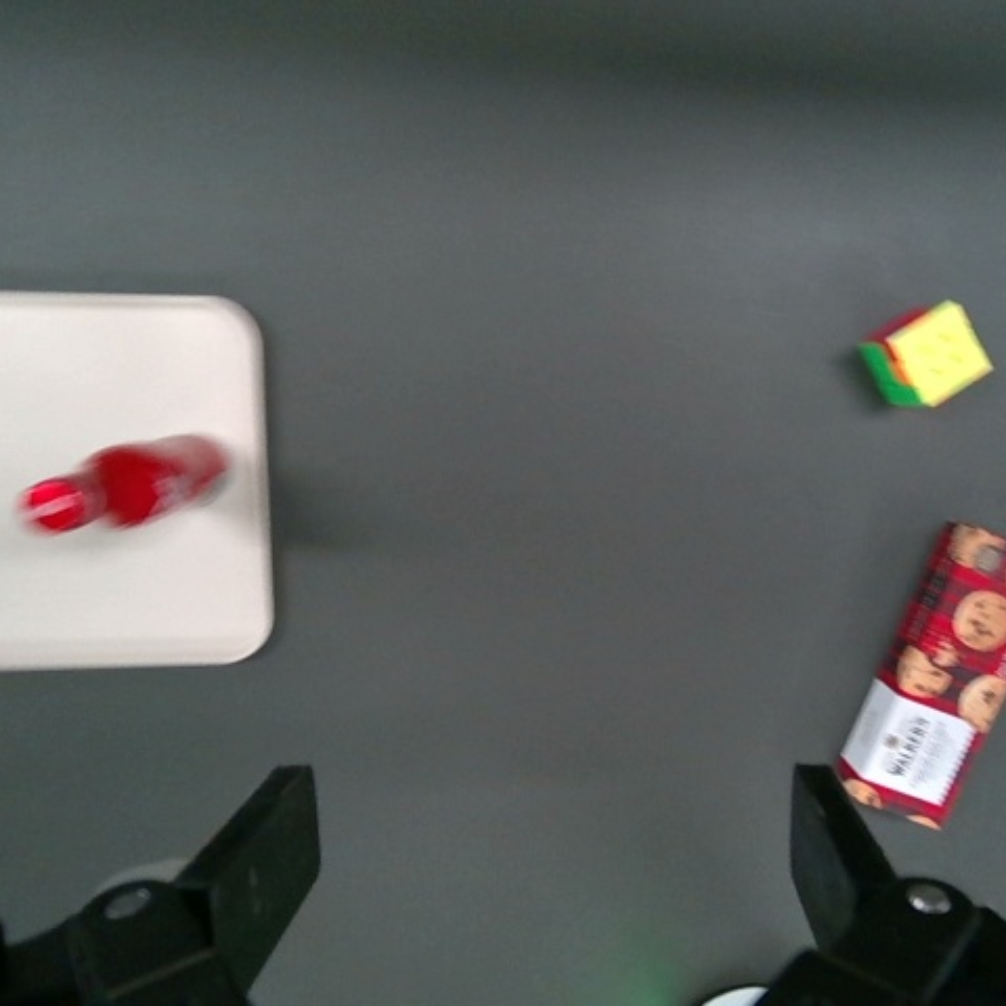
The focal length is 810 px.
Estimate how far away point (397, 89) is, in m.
0.570
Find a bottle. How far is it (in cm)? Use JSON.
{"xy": [128, 483], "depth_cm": 44.9}
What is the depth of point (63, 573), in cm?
59.1
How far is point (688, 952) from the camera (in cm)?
69.5
